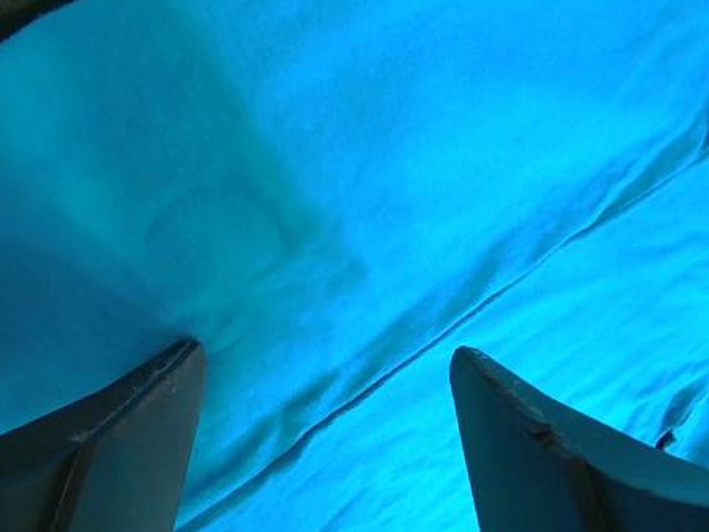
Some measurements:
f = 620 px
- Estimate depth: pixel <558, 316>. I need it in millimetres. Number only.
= 224
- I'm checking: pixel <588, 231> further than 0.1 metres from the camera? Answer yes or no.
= yes
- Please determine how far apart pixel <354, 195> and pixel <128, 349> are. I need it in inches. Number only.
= 2.6
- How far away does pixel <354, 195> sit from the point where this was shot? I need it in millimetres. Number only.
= 156
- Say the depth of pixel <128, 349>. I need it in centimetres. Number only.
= 14.5
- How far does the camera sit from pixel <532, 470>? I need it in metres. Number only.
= 0.092
